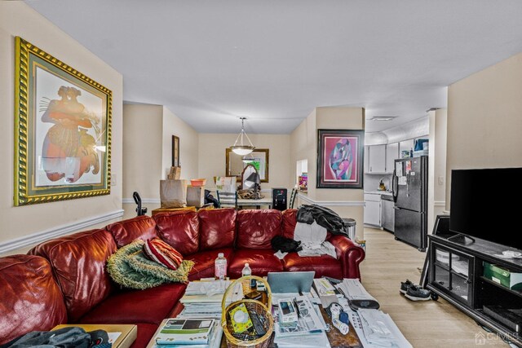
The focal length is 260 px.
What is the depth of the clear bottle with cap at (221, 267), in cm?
222.5
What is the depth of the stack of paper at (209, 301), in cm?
158.7
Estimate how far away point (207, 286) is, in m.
1.758
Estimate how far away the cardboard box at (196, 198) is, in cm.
428.9
